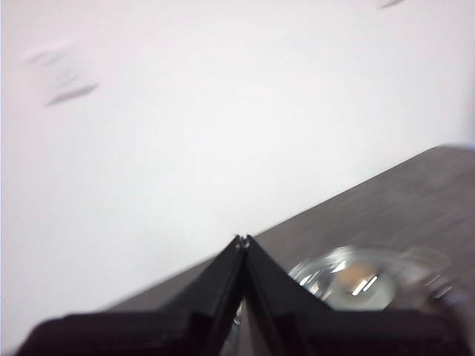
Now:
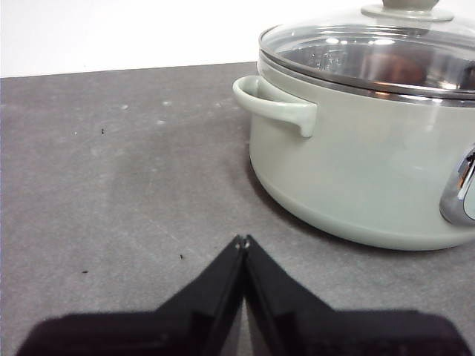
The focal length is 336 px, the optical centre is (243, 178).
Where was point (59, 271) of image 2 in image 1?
out of view
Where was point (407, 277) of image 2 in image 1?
out of view
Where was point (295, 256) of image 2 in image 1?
out of view
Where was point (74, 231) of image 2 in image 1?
out of view
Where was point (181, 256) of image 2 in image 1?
out of view
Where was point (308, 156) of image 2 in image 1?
out of view
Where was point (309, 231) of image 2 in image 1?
out of view
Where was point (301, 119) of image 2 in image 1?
out of view
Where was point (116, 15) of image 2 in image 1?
[125, 253]
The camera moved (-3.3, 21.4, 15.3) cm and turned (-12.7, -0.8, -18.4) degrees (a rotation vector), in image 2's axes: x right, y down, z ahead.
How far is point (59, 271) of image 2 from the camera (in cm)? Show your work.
Same point in image 1: out of view, so can't triangulate
Depth by eye ~ 25.7 cm
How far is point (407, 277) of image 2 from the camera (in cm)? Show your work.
Same point in image 1: out of view, so can't triangulate
Depth by eye ~ 25.7 cm
